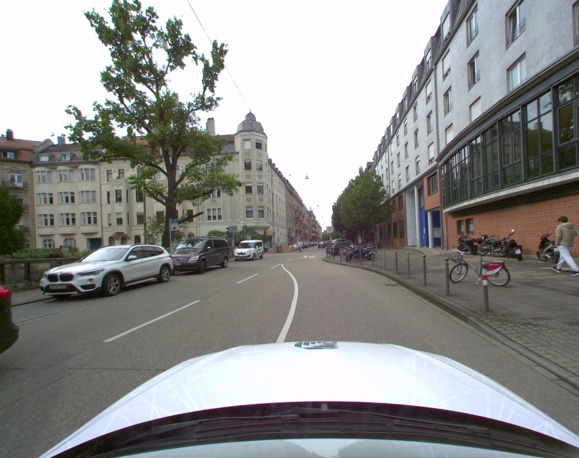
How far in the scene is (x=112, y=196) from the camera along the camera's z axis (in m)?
45.0

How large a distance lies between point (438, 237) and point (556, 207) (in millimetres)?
15848

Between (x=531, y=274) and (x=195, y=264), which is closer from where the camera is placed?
(x=531, y=274)

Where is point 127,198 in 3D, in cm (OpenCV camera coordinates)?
(-2588, -480, 4532)

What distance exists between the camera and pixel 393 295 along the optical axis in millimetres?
7121

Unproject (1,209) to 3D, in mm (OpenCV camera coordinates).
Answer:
(-14669, -960, 14968)

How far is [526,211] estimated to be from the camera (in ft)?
37.8

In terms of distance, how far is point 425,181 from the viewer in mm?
24411

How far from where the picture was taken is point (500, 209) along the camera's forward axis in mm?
13453

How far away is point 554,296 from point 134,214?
1984 inches

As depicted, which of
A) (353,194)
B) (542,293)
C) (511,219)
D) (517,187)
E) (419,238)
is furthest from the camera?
(353,194)

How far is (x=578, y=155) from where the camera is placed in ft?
28.0

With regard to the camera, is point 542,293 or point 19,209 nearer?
point 542,293

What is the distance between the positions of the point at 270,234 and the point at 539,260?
35.0 meters

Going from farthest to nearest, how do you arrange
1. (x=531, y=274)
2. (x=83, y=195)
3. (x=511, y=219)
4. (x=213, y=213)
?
(x=83, y=195)
(x=213, y=213)
(x=511, y=219)
(x=531, y=274)

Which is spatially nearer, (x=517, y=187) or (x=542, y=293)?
(x=542, y=293)

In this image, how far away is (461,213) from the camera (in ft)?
58.6

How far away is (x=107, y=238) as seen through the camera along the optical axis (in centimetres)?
4569

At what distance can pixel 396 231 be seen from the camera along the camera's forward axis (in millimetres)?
37195

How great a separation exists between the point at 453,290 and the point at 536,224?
832 cm

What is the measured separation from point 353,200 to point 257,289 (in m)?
27.2

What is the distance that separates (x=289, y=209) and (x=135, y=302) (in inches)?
2524

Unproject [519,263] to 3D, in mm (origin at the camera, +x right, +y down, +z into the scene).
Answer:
(9370, 1382, 9776)
